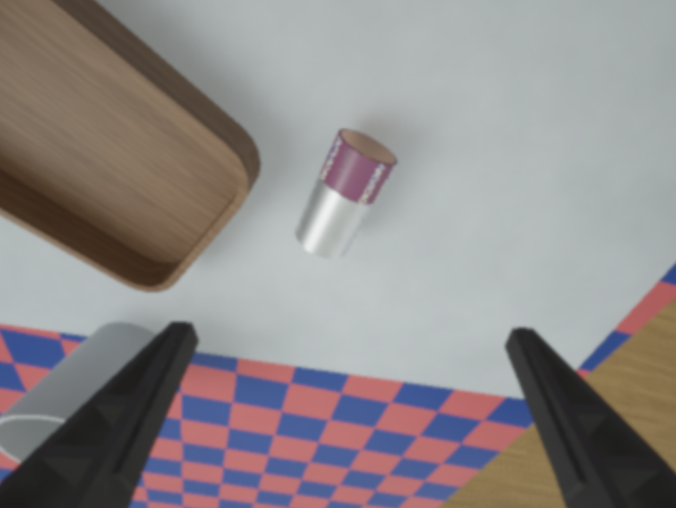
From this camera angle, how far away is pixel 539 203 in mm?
208

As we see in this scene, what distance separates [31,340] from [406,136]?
0.340m

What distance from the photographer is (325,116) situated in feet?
0.623

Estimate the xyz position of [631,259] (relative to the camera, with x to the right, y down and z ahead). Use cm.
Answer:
(19.0, 0.4, 22.6)

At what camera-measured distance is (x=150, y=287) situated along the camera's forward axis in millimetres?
227

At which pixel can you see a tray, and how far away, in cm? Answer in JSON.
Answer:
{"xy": [42, 101], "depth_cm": 19.3}

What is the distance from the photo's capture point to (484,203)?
211 mm

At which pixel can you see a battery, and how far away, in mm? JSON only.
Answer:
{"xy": [344, 193], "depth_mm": 178}

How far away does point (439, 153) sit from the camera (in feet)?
0.645

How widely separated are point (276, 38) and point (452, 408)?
1.057ft

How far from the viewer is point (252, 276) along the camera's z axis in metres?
0.253

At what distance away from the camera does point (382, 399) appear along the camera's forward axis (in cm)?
32.8

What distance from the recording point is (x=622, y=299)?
24.4cm

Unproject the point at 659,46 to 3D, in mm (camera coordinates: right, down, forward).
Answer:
(145, -93, 163)

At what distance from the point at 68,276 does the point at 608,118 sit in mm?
347
